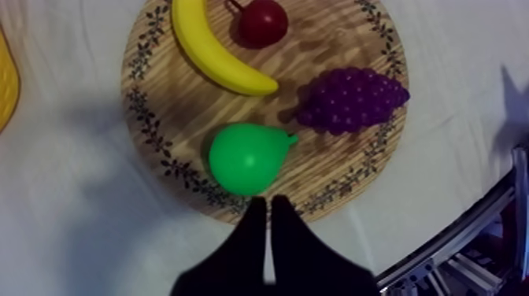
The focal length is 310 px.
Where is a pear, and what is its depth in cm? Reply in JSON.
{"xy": [248, 157], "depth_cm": 28.0}
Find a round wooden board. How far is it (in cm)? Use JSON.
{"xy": [331, 47], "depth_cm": 34.0}
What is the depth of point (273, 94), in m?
0.334
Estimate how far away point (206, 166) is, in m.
0.326
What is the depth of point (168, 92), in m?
0.312
